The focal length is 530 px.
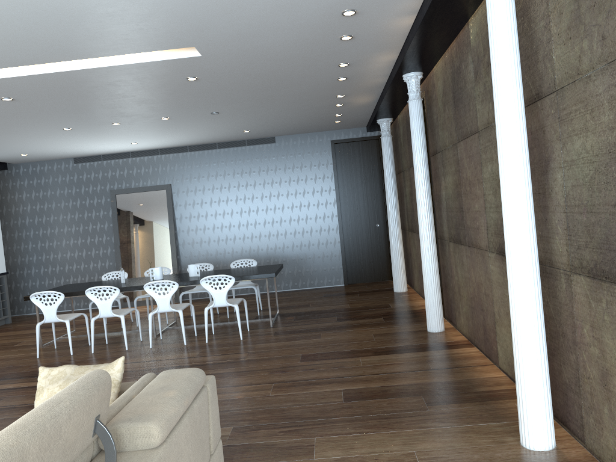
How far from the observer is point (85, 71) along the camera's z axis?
16.5 ft

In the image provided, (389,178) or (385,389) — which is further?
(389,178)

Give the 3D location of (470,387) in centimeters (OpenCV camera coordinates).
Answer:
(127, 122, 415)

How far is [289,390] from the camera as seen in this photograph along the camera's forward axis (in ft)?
14.8

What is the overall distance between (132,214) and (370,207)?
4.64 meters

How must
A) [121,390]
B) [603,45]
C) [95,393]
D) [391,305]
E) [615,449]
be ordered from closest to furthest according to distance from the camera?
[95,393], [603,45], [615,449], [121,390], [391,305]

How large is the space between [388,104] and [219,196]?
13.6 ft

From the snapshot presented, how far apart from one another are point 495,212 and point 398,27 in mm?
1813

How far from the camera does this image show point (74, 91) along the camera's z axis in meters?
5.65

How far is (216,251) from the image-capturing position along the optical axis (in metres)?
10.4

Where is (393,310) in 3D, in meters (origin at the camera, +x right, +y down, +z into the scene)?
(1.19, 1.11, 7.43)

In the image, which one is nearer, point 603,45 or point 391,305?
point 603,45

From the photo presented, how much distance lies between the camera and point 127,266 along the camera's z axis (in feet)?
33.9

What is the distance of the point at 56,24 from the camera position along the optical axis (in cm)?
384

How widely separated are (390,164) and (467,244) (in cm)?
387

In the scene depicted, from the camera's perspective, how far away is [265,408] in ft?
13.6

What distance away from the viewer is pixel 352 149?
10329 mm

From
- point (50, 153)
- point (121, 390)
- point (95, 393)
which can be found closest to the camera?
point (95, 393)

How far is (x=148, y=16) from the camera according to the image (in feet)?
12.6

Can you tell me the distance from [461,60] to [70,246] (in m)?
8.56

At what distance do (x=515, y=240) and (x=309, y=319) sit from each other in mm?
4700

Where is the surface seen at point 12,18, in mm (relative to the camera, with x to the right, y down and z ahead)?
(-2025, -1455, 3661)
